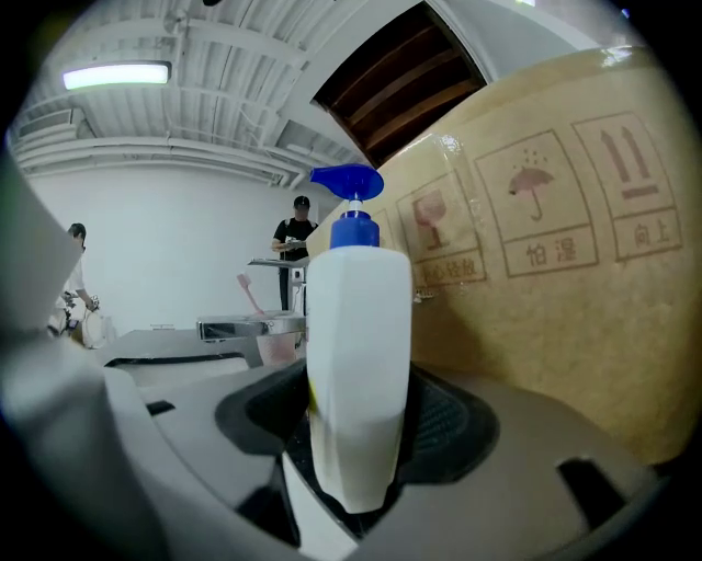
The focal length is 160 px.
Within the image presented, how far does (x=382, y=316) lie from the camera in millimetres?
68

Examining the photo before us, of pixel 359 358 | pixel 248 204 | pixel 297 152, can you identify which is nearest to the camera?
pixel 359 358

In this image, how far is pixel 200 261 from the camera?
159.4cm

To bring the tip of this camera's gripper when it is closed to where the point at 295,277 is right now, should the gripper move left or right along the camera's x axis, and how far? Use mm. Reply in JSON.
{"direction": "left", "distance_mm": 61}

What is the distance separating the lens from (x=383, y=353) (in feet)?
0.22

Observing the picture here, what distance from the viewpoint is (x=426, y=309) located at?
11.2 cm

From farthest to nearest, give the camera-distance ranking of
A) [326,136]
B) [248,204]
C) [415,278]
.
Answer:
[248,204], [326,136], [415,278]

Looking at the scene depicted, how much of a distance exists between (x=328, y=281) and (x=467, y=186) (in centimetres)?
9.3

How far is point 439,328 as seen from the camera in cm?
10.5

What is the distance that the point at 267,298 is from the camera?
2083mm

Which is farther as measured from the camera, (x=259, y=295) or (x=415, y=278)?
(x=259, y=295)

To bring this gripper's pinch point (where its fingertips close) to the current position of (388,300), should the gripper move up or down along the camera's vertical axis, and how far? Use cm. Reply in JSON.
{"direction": "up", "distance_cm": 4.4}

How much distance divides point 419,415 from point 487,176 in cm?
12.8

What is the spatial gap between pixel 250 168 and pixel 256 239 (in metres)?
1.05

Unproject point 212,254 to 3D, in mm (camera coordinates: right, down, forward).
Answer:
(-1744, -311, 1689)

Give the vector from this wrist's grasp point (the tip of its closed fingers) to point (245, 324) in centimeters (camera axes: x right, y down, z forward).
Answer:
(-9.8, -0.9, 3.7)

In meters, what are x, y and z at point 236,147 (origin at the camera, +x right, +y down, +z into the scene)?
(-1.591, -1.815, 1.626)

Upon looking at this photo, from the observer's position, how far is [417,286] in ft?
0.38

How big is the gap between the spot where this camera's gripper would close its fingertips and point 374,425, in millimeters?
49

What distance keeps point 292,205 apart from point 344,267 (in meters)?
2.74

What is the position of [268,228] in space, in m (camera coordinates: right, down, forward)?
(-1.195, -0.727, 2.145)

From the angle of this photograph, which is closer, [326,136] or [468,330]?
[468,330]

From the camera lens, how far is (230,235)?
1.84 metres

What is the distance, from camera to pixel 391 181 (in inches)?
4.67

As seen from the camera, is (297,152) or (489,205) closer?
(489,205)

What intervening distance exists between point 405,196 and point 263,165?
2552mm
